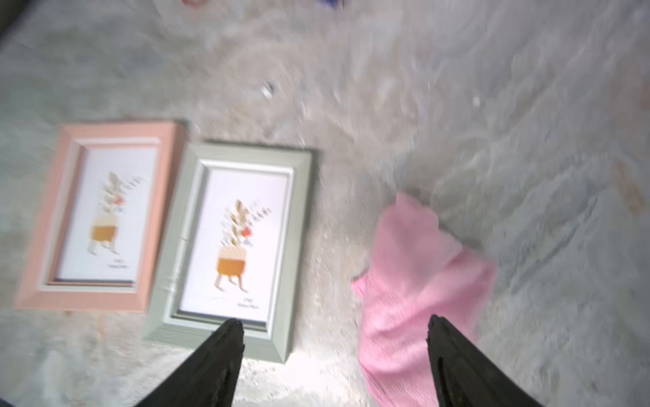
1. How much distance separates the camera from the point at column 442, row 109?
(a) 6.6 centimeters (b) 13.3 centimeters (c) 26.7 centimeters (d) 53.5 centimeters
c
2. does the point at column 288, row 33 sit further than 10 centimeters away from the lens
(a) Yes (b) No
a
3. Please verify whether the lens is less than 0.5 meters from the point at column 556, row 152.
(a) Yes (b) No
a
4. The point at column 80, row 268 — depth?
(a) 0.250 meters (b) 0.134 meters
a
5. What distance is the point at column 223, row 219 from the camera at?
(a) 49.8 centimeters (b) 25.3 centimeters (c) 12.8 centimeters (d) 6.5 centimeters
b
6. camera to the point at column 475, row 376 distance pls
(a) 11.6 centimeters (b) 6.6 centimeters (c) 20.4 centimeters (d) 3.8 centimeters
b
